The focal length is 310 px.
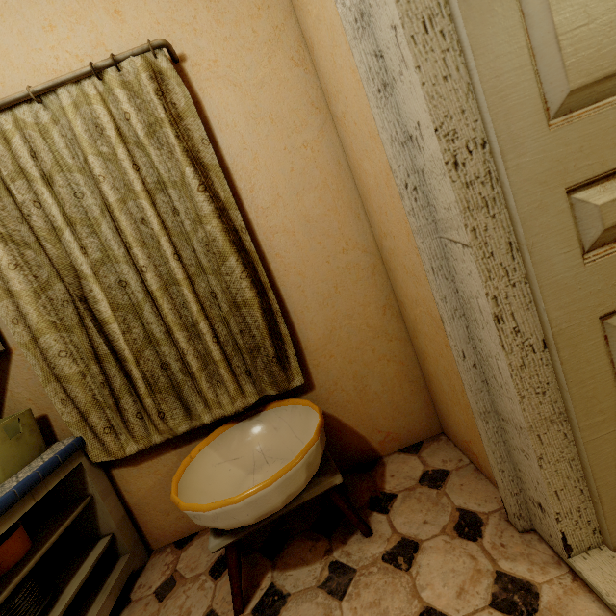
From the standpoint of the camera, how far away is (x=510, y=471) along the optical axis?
1.09 meters

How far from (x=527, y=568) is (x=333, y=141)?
6.23 feet

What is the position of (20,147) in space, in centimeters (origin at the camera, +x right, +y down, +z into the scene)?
(-131, -73, 140)

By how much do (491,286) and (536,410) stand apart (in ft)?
1.32

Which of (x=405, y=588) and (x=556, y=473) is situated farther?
(x=405, y=588)

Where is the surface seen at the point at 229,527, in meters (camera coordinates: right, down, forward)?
(-0.28, 0.78, 1.10)

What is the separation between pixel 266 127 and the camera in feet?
5.08

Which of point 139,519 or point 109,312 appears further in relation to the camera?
point 139,519

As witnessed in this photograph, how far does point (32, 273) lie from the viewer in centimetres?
149

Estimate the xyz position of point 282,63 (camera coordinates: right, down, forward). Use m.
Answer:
(-0.13, -1.21, 1.52)

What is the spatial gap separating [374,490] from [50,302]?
6.17 feet

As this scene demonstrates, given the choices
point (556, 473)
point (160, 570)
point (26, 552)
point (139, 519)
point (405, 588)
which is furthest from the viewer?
point (139, 519)

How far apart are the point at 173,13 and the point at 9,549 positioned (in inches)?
95.7

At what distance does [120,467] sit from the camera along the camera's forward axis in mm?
1708

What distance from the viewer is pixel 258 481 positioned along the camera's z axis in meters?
1.41

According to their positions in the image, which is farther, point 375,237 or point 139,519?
point 139,519

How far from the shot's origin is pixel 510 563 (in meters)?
1.05

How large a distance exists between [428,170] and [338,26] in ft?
2.29

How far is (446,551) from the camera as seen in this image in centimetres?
117

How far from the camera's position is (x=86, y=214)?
4.79 feet

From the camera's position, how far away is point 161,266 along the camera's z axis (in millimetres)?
1527

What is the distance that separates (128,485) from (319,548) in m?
1.11

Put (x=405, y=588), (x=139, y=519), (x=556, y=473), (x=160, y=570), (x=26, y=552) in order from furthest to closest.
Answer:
1. (x=139, y=519)
2. (x=160, y=570)
3. (x=26, y=552)
4. (x=405, y=588)
5. (x=556, y=473)
